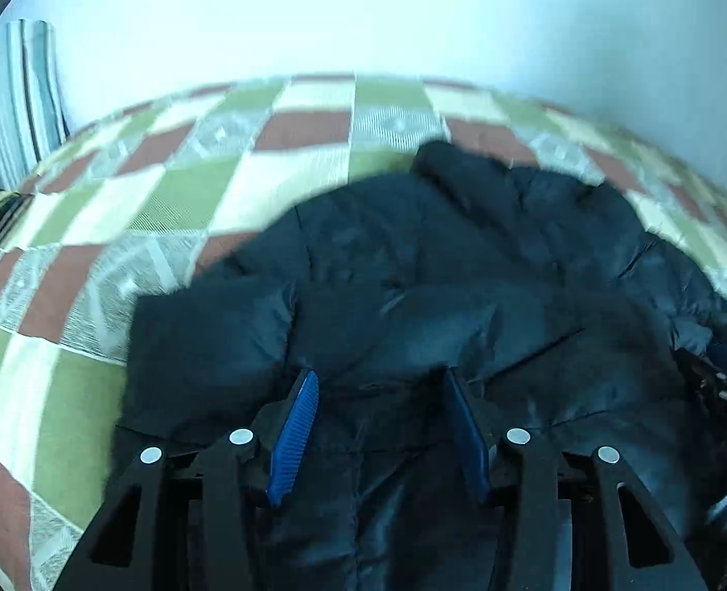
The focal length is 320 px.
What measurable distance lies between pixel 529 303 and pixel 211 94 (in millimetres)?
543

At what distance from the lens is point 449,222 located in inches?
6.49

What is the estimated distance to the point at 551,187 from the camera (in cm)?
19.9

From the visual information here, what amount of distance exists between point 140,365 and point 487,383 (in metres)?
0.148

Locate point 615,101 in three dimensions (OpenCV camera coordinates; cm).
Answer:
(48.8, -38.9, 38.1)

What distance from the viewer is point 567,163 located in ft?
0.909

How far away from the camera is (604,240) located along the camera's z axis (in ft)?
0.543

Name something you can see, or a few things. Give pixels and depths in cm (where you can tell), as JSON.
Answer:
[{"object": "striped cloth", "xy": [21, 95]}, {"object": "pale wall", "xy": [380, 18]}, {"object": "large dark navy padded jacket", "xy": [432, 275], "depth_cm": 14.4}, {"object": "checked bedspread", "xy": [175, 183], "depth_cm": 24.6}]

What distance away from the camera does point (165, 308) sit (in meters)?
0.130

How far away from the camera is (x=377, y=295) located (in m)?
0.131

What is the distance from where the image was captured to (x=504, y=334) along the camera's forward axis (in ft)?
0.393

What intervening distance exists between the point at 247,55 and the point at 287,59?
76 mm

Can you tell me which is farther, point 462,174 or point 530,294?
point 462,174

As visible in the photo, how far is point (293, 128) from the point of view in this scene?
0.298 metres

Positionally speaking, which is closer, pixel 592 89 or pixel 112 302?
pixel 112 302

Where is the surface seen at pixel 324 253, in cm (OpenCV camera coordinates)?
(-1.9, -2.0, 15.1)

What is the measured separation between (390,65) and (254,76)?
241 millimetres

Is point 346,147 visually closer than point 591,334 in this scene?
No
